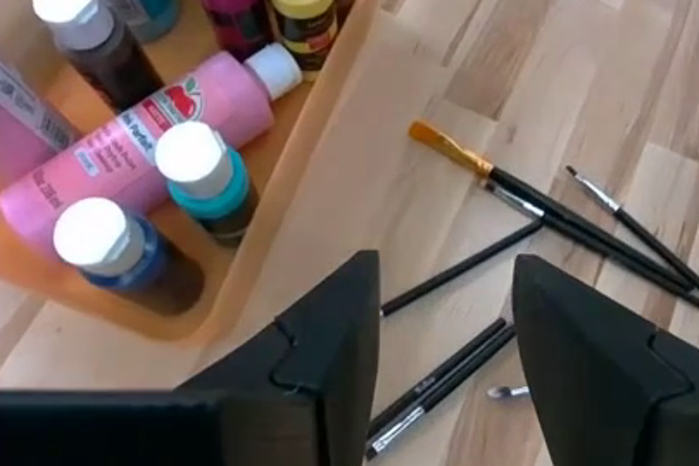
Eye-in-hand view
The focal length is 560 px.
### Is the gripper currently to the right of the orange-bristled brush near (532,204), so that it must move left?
No

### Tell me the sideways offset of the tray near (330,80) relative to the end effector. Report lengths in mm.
Left: 47 mm

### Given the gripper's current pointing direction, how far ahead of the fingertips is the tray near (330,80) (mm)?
About 210 mm

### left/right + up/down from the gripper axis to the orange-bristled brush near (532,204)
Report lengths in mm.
Right: 67 mm, down: 62 mm

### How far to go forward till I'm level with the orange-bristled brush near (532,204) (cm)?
About 20.6 cm

